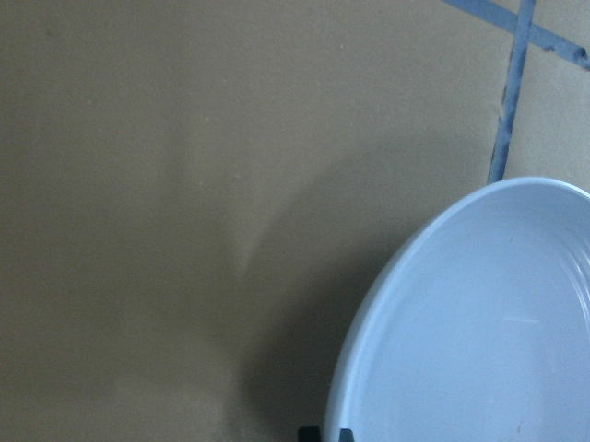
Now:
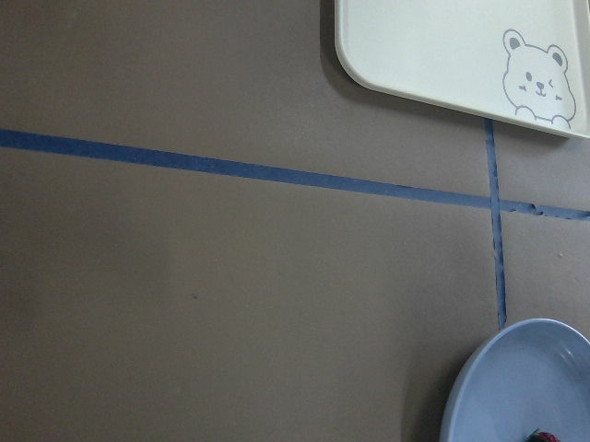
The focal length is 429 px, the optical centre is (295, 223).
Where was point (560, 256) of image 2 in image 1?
out of view
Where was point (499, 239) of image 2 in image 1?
[514, 90]
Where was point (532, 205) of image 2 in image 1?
[582, 51]
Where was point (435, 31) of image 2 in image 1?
out of view
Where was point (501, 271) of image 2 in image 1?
[504, 142]
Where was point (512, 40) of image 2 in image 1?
out of view
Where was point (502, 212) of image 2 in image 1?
[532, 46]
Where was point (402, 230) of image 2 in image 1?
[341, 19]
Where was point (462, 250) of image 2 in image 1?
[447, 88]
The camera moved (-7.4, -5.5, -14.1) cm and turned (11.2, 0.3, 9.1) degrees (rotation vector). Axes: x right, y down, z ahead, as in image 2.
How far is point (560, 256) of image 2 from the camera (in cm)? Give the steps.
Match in image 1: out of view, so can't triangulate
Depth by eye ≈ 39.6 cm
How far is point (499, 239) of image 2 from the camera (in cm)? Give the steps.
Match in image 1: (514, 90)
Lens distortion: small
Corrected for the turn = (514, 90) rotated by (-11.2, -0.3, -9.1) degrees = (485, 147)
Shift in y = 147 - 239 = -92 px
Pixels from centre = 147 - 223 = -76 px
Depth = (focal length * move down - pixels from centre * move ahead) / shift = (429 * (-5.5) - (-76) * (-14.1)) / (-92) = (-2359.5 - 1071.6) / (-92) = -3431.1 / (-92) = 37.3 cm
